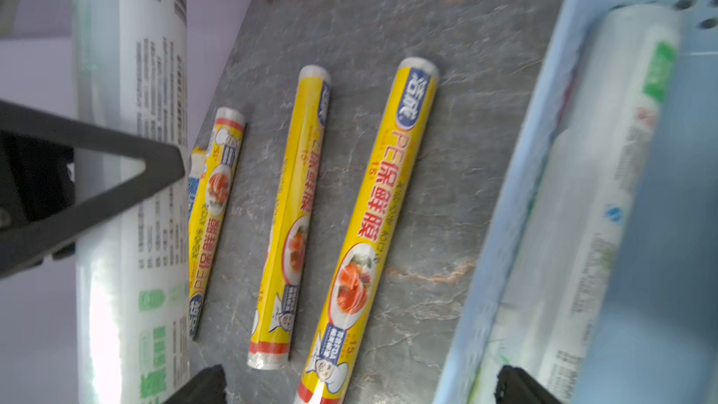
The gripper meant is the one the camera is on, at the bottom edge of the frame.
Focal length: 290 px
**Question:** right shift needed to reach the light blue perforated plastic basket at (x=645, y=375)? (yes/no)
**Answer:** yes

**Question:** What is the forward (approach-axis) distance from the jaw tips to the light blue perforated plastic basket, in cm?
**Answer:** about 5.1cm

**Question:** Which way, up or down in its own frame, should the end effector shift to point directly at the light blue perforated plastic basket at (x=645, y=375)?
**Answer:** down

